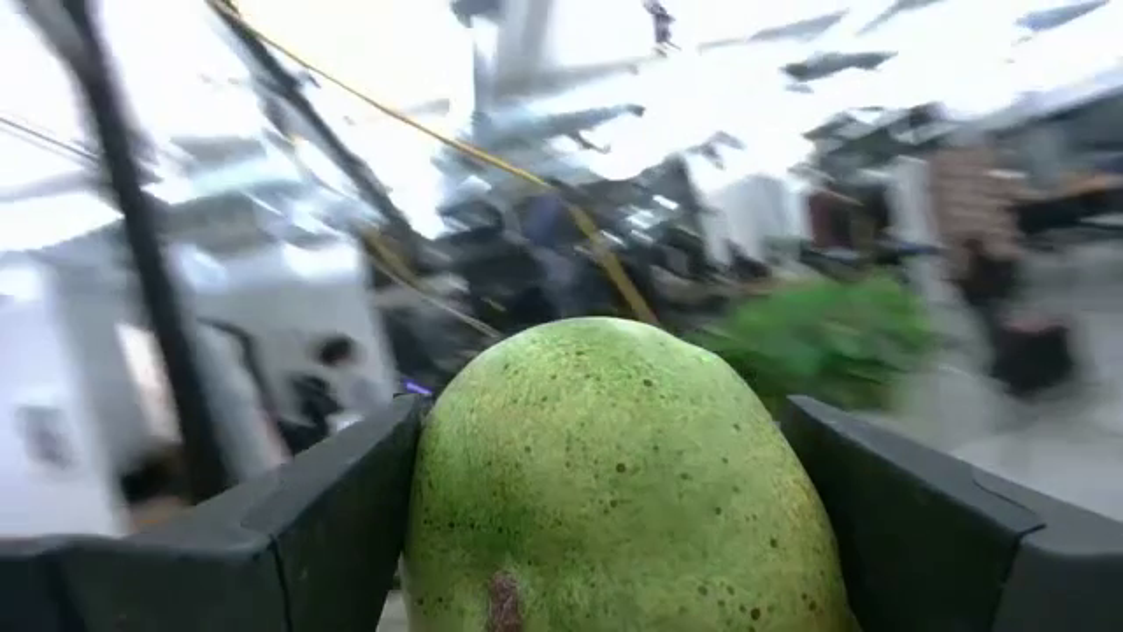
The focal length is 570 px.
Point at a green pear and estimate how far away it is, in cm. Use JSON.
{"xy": [618, 515], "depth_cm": 7.6}
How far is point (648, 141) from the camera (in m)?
4.36
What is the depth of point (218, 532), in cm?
5.7
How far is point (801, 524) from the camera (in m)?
0.08
